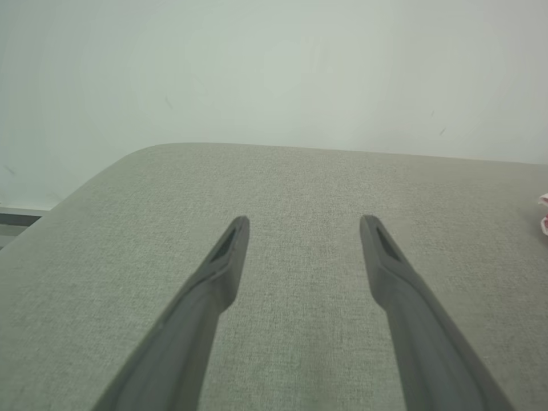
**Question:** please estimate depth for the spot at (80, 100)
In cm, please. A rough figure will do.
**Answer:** about 63 centimeters

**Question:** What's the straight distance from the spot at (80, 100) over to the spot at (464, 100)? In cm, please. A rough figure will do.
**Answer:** about 82 centimeters

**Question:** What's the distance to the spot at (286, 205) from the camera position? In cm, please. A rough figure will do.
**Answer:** about 30 centimeters

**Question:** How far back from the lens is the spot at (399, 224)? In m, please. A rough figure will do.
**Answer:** about 0.27 meters

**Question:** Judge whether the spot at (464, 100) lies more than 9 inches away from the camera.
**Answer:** yes

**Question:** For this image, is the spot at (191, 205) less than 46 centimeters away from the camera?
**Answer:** yes

